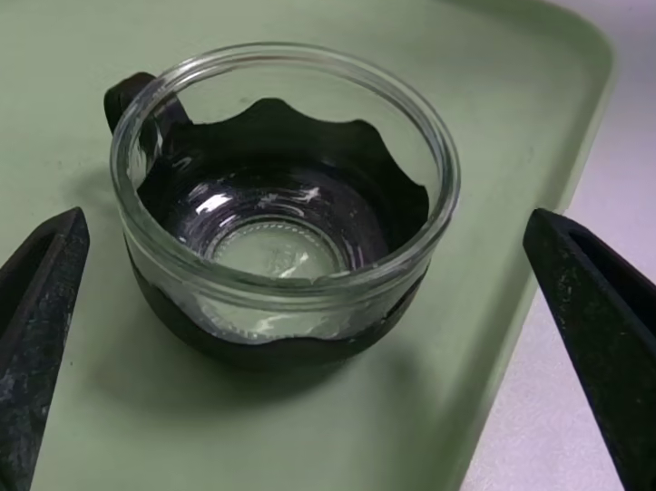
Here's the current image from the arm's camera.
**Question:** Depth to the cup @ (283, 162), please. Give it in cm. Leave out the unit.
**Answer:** 16.8

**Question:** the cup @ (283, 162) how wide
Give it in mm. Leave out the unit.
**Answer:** 77

